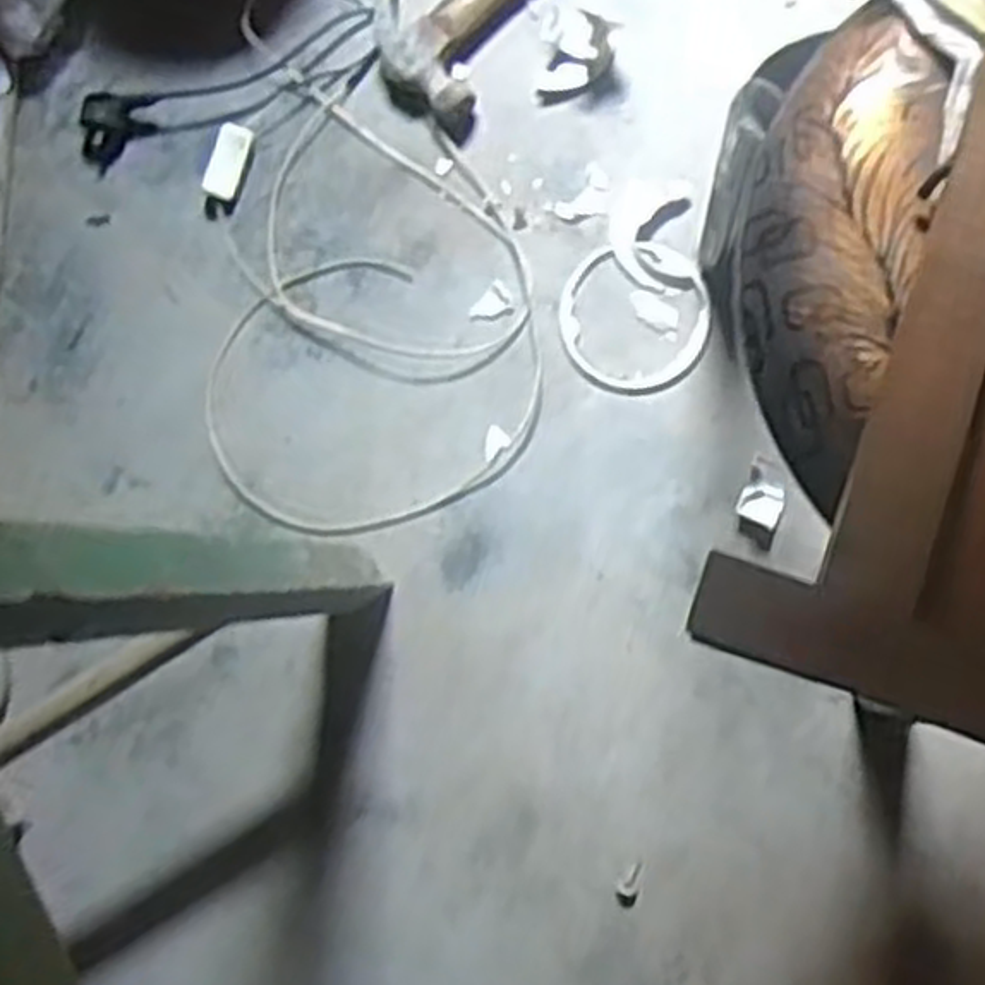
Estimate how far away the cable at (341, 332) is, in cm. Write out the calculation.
Edge pixels: (315, 83), (315, 538)
Real size ≈ 36.7 cm
Apparent size = 538 - 83 = 455 px
Focal length ≈ 1210 px
Distance = focal length · real size / apparent size = 1210 · 36.7 / 455 = 97.6 cm
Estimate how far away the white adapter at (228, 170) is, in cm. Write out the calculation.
Edge pixels: (242, 125), (210, 217)
Real size ≈ 8.0 cm
Apparent size = √((242 - 210)² + (217 - 125)²) = 97 px
Distance = focal length · real size / apparent size = 1210 · 8.0 / 97 = 99.8 cm
